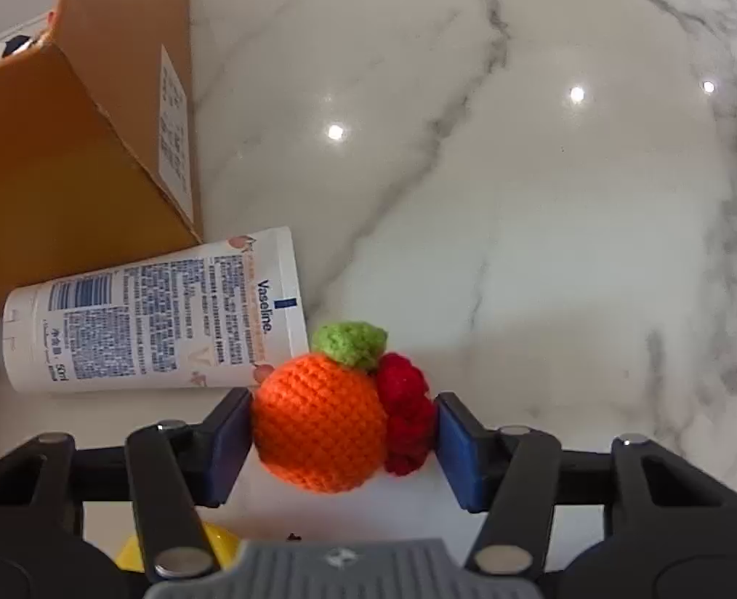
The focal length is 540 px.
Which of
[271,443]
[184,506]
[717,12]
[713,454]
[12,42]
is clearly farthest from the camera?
[717,12]

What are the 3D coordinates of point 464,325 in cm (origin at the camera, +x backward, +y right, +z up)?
(-19.0, 3.4, -0.9)

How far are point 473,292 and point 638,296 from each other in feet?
0.21

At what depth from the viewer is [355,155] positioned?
0.716ft

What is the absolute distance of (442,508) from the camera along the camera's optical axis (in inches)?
6.62

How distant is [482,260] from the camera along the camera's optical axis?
0.651 feet

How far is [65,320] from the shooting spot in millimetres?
171

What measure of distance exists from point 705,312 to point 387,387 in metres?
0.14

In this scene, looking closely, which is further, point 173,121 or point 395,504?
point 173,121

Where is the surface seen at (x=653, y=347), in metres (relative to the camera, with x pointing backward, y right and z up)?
(-0.182, 0.106, -0.018)

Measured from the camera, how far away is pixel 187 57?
238mm

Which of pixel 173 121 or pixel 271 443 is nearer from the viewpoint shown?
pixel 271 443

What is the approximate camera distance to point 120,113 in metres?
0.13

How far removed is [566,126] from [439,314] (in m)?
0.10

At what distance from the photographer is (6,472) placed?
0.227 feet

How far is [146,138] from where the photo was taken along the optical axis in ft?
0.51

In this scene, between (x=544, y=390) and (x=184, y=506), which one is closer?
(x=184, y=506)

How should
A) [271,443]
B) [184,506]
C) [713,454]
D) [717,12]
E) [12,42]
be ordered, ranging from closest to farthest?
[184,506] < [271,443] < [713,454] < [12,42] < [717,12]

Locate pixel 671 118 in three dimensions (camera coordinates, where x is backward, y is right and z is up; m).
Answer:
(-0.218, 0.144, 0.083)

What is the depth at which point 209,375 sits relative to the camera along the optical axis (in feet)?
0.58

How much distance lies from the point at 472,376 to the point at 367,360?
6.3 centimetres

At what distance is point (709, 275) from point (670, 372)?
46 millimetres

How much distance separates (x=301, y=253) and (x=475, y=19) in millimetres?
152
